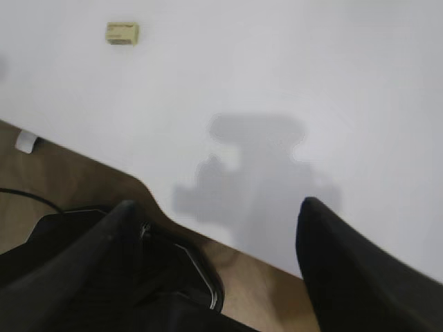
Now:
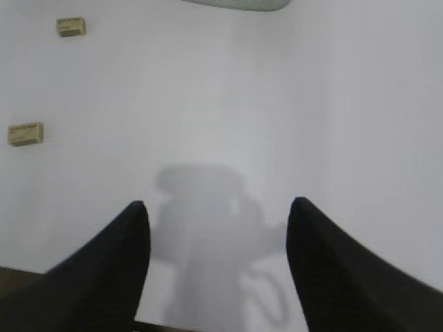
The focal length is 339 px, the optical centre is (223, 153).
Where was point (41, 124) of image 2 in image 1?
[137, 26]
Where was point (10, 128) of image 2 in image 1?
[108, 24]
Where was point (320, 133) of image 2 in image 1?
[434, 87]
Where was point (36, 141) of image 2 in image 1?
[131, 42]
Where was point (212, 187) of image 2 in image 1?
[297, 123]
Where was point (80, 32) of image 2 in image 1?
out of view
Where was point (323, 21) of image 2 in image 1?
out of view
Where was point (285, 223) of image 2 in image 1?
[369, 176]
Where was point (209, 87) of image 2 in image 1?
[315, 13]
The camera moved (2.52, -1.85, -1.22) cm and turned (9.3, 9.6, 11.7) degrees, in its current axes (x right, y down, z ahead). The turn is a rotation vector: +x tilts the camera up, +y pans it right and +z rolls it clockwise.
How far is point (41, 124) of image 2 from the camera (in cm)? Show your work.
Same point in image 1: (137, 26)
Lens distortion: small
With the camera's turn undone = (137, 26) rotated by (-9.3, -9.6, -11.7) degrees = (59, 105)
Shift in y = 105 - 124 = -19 px
Pixels from centre = 105 - 153 = -48 px
Depth = (focal length * move down - pixels from centre * move ahead) / shift = (339 * (-1.85) - (-48) * (-1.22)) / (-19) = (-627.15 - 58.56) / (-19) = -685.71 / (-19) = 36.1 cm
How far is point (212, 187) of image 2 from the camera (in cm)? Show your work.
Same point in image 1: (297, 123)
Lens distortion: small
With the camera's turn undone = (297, 123) rotated by (-9.3, -9.6, -11.7) degrees = (237, 170)
Shift in x = 237 - 212 = 25 px
Pixels from centre = 237 - 223 = 14 px
Depth = (focal length * move right - pixels from centre * move ahead) / shift = (339 * 2.52 - 14 * (-1.22)) / 25 = (854.28 - (-17.08)) / 25 = 871.36 / 25 = 34.9 cm
